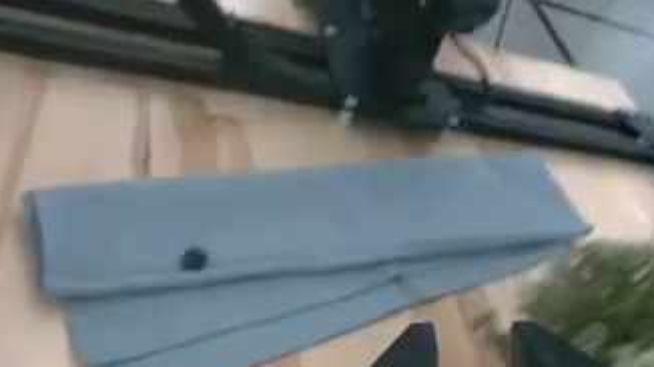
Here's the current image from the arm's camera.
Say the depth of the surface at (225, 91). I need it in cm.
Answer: About 57.9 centimetres.
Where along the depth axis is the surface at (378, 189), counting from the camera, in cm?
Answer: About 54.1 centimetres.
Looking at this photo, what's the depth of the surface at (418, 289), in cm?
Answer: About 48.8 centimetres.
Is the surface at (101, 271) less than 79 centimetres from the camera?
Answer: Yes.
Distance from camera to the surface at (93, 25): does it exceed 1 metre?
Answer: No.
